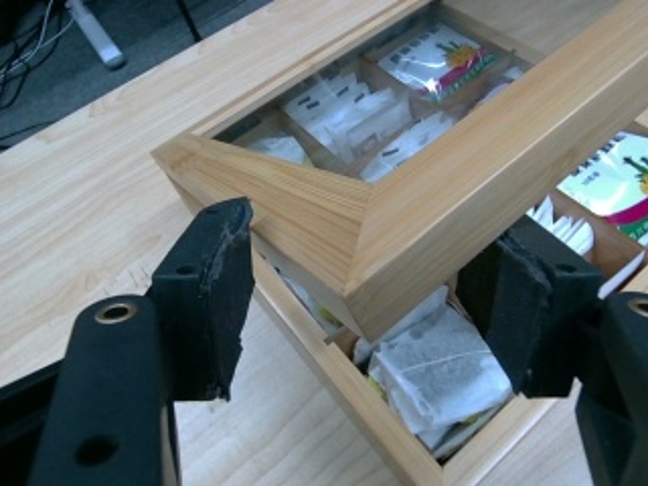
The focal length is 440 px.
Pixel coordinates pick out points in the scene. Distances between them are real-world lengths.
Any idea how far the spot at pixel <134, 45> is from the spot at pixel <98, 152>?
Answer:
approx. 1.479m
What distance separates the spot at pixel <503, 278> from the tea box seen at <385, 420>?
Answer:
approx. 0.106m
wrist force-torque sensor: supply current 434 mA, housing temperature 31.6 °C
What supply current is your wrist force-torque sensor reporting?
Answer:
434 mA
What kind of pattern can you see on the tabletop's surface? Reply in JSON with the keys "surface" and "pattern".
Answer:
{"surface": "tabletop", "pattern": "wood grain"}
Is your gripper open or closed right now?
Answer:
My gripper is open, with a wide gap between its two fingers.
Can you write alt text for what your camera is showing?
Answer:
A robot gripper's two black fingers reach toward a wooden box of tea bags and packets with its windowed lid raised, on a light wood table.
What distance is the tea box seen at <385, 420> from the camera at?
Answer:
approx. 0.175m
